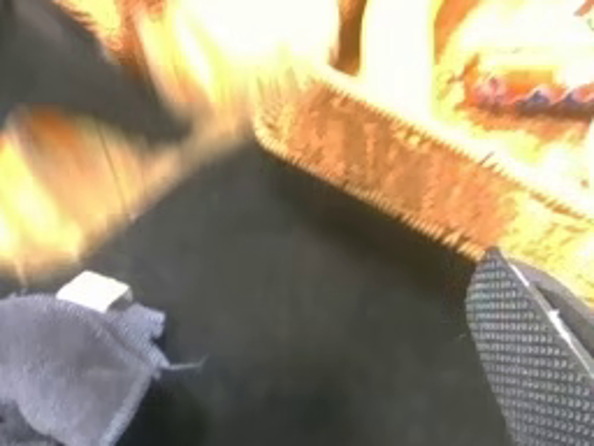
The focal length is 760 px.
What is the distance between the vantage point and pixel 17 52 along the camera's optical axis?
192mm

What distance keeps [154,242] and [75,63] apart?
180mm

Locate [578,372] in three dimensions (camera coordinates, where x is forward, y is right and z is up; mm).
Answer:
(103, 35, -19)

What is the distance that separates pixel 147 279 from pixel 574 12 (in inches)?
9.65

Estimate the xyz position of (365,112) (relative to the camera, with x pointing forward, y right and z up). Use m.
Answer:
(0.345, 0.027, 0.047)

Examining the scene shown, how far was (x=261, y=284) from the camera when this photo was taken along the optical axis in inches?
14.22

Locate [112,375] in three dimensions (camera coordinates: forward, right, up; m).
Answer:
(0.293, -0.074, -0.061)

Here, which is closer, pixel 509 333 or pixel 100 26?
pixel 509 333

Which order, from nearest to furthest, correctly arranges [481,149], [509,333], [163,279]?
[509,333] < [481,149] < [163,279]

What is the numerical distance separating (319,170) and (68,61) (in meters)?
0.21

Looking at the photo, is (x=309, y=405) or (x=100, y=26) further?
(x=100, y=26)

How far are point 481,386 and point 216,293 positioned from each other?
0.401ft

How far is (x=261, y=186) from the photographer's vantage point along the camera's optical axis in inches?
15.56

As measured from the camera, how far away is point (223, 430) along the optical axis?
12.53 inches

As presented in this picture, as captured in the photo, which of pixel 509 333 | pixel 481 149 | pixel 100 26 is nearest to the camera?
pixel 509 333

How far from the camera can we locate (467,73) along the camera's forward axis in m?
0.41

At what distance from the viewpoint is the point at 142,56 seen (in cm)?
22.9

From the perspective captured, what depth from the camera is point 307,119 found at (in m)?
0.37

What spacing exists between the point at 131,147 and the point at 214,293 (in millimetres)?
146

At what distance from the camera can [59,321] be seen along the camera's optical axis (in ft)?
0.96

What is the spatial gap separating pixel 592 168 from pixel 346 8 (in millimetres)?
150

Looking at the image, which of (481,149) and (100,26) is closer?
(481,149)

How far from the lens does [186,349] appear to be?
0.34 meters
